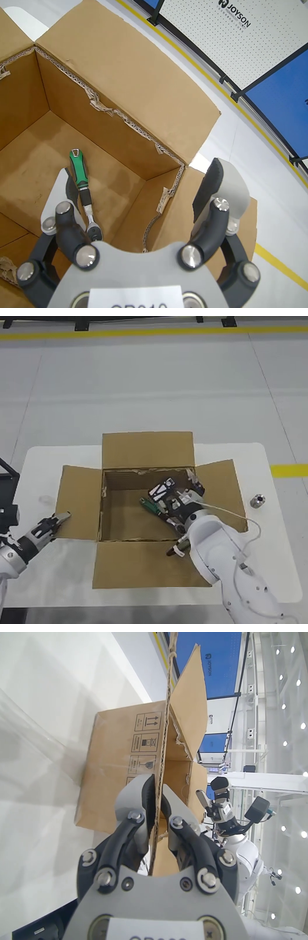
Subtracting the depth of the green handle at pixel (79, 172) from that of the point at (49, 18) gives 775 mm.
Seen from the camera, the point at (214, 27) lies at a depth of 1540 mm.
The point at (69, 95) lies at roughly 230 mm from the camera.
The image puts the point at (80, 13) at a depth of 196 mm.
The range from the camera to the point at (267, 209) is 1634 mm.
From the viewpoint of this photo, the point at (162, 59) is 232 mm away.
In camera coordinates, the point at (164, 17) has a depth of 1661 mm.
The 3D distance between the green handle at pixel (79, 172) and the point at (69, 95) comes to 148 mm.
